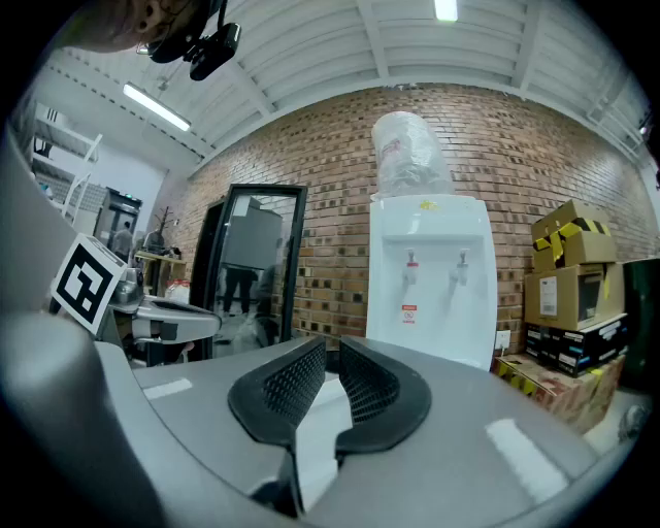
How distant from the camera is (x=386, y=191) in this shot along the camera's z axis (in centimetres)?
43.8

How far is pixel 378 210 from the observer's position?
0.364 metres

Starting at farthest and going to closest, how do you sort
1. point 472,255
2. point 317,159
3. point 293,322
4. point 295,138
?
point 295,138 > point 317,159 > point 293,322 > point 472,255

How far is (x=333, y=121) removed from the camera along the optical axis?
1070 mm

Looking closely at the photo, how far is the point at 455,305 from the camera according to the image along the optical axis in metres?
0.289

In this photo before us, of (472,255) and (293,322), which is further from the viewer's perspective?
(293,322)

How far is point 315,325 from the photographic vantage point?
80.8 centimetres

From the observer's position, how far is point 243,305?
600 millimetres

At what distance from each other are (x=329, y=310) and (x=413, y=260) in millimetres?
591

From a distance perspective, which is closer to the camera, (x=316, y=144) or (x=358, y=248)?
(x=358, y=248)

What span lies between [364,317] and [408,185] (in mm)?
597

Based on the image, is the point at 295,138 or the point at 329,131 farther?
the point at 295,138

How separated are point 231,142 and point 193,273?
2217mm

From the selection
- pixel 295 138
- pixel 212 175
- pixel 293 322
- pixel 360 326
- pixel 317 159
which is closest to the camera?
pixel 360 326

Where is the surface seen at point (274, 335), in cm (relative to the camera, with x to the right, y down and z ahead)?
(-22.9, 30.3, 56.8)

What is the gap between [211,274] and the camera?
1.805ft

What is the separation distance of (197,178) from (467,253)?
11.481 feet

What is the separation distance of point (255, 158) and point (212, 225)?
3.397ft

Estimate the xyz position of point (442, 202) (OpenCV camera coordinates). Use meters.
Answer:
(0.262, -0.136, 0.307)

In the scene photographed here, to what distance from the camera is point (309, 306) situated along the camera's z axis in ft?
2.760

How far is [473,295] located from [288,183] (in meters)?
1.241

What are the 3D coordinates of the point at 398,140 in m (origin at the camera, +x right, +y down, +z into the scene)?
(0.224, -0.401, 0.420)

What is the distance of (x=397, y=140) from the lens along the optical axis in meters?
0.424
